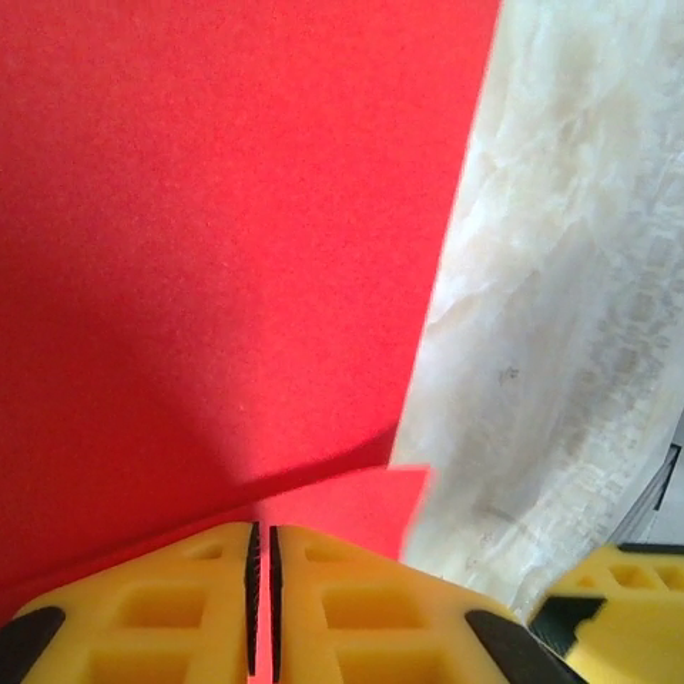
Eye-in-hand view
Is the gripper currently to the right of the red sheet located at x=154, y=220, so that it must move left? yep
